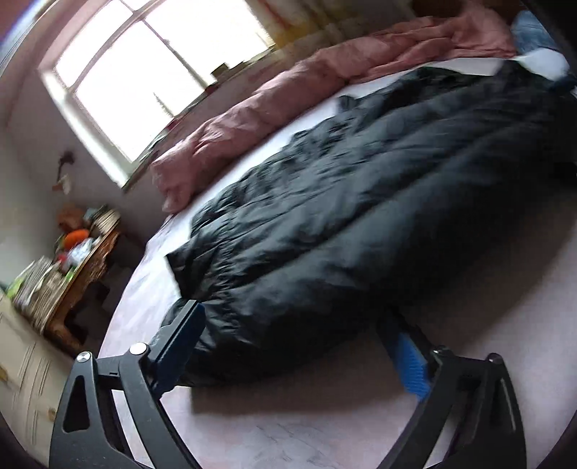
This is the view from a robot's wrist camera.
* **pixel (130, 242) range from camera (cm):** 120.1
* **camera-nearest of pixel (103, 231) and pixel (309, 279):** pixel (309, 279)
* **pixel (384, 260) depth estimate (cm):** 9.0
